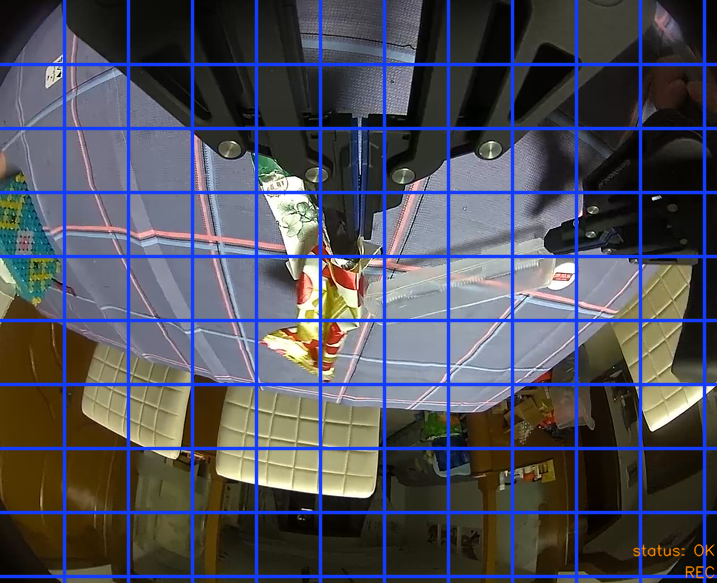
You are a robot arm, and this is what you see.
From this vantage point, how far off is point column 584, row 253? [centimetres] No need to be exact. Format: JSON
{"estimate_cm": 20}
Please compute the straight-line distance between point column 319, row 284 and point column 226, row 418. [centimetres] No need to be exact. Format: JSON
{"estimate_cm": 59}
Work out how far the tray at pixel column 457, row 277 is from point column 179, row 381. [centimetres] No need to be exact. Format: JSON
{"estimate_cm": 67}
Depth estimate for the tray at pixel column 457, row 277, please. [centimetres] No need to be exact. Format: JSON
{"estimate_cm": 24}
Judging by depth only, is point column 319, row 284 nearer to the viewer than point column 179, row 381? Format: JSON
{"estimate": true}
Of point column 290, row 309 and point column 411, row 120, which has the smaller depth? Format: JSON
{"estimate": "point column 411, row 120"}
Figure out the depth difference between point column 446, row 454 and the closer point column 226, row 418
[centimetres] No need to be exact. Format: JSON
{"estimate_cm": 170}
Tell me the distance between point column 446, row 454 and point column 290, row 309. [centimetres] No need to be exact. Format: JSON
{"estimate_cm": 266}
